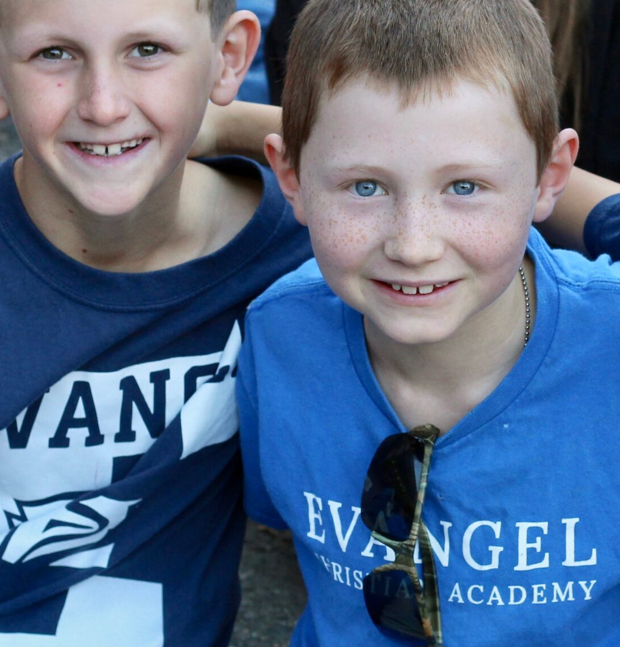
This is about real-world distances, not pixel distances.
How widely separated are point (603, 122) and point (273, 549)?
1.01 meters

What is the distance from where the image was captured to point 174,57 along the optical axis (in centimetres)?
162

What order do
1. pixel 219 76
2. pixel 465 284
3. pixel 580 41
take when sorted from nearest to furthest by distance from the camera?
pixel 465 284
pixel 219 76
pixel 580 41

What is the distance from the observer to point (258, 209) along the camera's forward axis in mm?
1768

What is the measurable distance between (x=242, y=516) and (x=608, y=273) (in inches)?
26.7

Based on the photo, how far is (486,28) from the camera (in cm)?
141

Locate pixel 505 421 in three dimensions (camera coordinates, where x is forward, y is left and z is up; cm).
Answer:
(150, -22, -11)

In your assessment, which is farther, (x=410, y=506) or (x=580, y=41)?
(x=580, y=41)

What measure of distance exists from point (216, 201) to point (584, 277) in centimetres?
56

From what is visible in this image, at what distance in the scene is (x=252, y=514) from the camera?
182cm

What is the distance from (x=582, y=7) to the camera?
2314 mm

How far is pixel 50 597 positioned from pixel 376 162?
0.79 meters

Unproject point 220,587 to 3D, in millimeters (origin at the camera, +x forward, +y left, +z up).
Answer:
(1863, 129, -378)

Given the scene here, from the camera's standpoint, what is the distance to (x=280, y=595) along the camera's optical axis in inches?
94.7

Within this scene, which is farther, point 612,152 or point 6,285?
point 612,152

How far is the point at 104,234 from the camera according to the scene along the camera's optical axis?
5.61 feet

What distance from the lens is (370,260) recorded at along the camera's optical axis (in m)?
1.43

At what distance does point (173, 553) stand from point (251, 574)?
2.21 feet

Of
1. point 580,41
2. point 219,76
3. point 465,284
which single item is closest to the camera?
point 465,284

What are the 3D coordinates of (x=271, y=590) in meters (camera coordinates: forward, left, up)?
(2.41, 0.07, -0.49)

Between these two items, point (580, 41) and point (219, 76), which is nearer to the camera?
point (219, 76)

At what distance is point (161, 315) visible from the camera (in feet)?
5.62

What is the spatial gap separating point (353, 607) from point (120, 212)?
0.57m
